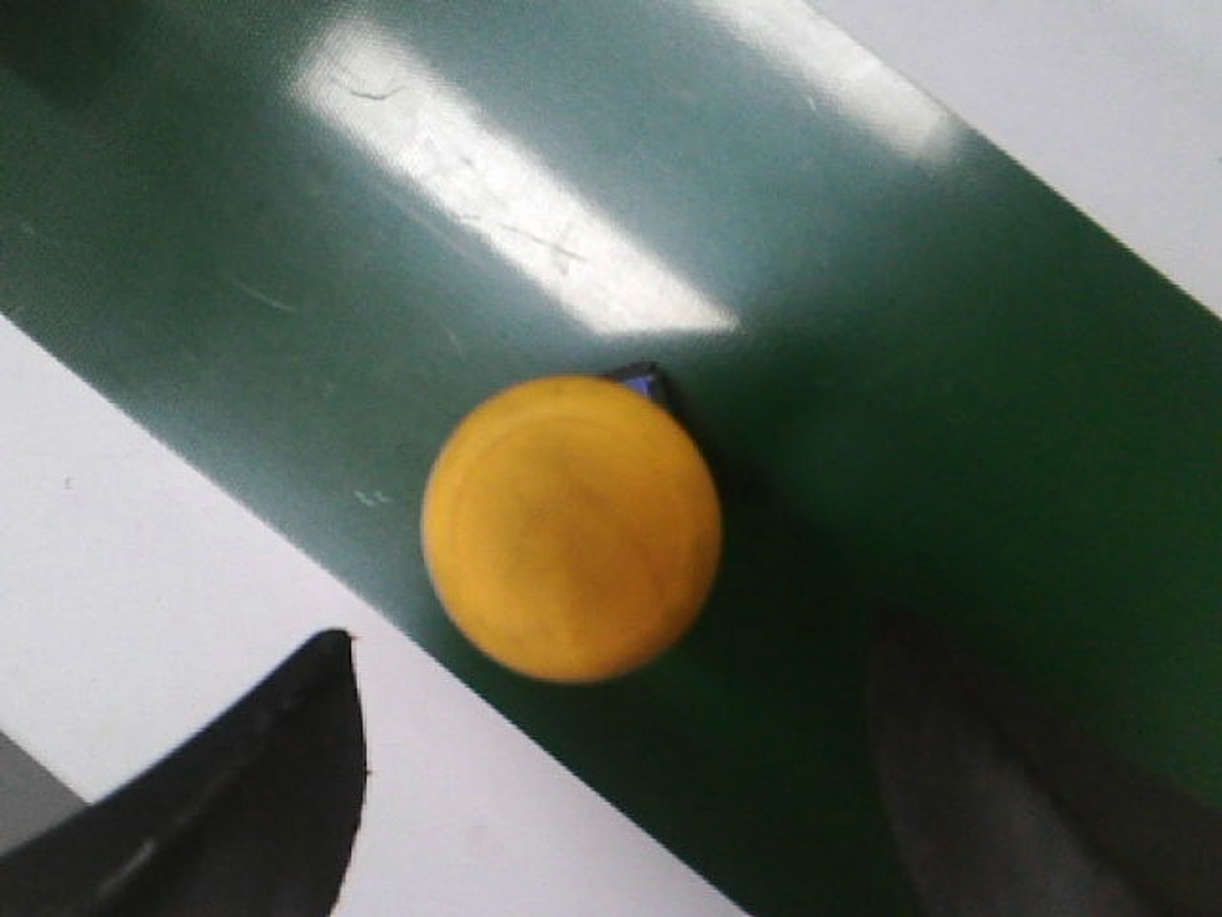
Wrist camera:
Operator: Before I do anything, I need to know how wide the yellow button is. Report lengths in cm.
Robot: Roughly 4.0 centimeters
